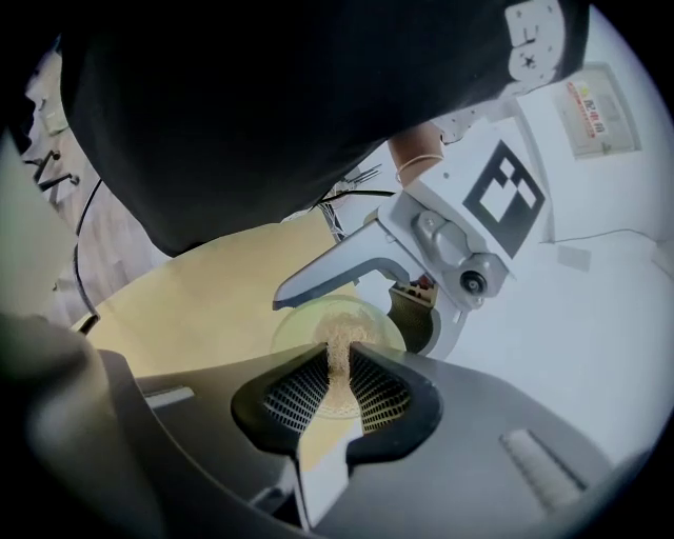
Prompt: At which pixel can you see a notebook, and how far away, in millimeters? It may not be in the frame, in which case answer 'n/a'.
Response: n/a

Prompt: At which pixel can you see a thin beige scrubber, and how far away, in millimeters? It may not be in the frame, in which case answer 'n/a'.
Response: (339, 358), 108 mm

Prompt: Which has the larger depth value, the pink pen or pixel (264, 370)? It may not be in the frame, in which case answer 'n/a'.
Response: n/a

